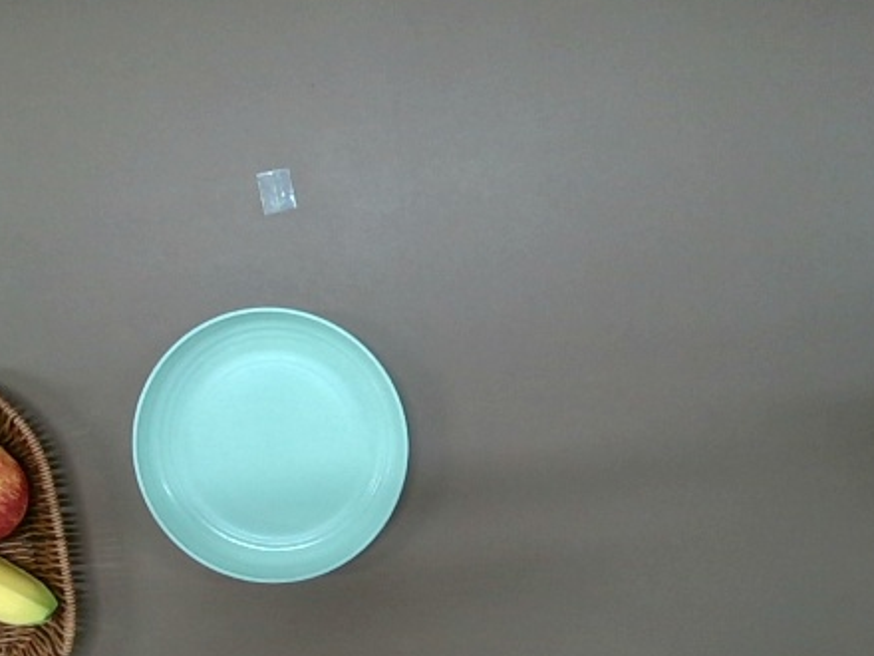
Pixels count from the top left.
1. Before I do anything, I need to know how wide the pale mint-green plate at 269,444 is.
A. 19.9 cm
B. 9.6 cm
A. 19.9 cm
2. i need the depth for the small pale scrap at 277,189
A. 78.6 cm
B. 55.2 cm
B. 55.2 cm
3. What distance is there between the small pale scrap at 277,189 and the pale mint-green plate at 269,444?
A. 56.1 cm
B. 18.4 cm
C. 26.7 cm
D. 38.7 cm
B. 18.4 cm
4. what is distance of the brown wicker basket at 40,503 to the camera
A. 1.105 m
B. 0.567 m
B. 0.567 m
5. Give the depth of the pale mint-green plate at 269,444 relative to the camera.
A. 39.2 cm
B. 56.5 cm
B. 56.5 cm
